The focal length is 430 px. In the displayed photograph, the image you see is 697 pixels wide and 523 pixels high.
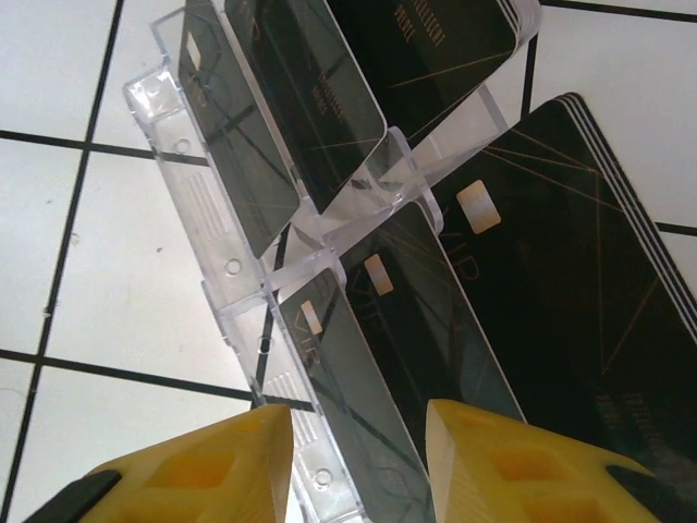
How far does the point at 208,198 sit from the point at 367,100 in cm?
11.7

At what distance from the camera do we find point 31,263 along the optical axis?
0.642ft

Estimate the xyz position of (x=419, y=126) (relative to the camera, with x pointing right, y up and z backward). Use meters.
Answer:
(0.017, 0.033, -0.103)

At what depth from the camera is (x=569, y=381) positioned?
0.308ft

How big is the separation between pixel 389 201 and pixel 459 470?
62 mm

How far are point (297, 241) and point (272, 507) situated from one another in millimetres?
79

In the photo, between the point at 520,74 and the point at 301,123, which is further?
the point at 520,74

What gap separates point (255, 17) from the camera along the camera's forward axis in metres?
0.123

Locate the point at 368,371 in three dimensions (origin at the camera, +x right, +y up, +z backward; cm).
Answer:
(0.6, -3.0, -12.4)

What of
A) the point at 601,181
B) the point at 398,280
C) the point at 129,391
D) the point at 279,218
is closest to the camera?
the point at 601,181

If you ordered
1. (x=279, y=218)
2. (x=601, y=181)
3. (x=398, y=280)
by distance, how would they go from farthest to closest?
(x=279, y=218) → (x=398, y=280) → (x=601, y=181)

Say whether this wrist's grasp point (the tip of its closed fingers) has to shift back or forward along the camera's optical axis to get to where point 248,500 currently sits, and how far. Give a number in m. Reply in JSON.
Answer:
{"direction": "back", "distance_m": 0.032}

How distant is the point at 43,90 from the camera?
0.671ft

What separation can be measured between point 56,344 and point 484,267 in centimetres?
18.9

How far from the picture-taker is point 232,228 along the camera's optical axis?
0.636ft

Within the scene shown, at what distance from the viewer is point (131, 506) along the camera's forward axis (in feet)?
0.188

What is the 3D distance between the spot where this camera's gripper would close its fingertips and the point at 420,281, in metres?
0.037

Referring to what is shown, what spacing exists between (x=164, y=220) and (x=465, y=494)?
0.175m

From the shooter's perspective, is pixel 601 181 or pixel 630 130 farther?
pixel 630 130

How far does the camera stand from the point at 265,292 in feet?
0.546

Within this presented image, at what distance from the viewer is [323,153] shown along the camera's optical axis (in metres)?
0.117

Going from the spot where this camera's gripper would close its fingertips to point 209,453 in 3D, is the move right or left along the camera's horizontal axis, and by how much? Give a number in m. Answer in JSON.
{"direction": "left", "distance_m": 0.025}

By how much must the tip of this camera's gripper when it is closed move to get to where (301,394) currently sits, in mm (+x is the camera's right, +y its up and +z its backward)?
(-22, -21, -92)

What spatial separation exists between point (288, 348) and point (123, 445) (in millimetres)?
84

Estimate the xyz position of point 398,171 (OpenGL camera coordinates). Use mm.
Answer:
(12, 22, -101)

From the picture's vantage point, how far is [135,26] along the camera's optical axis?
0.677 ft

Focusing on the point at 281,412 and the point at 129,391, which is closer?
the point at 281,412
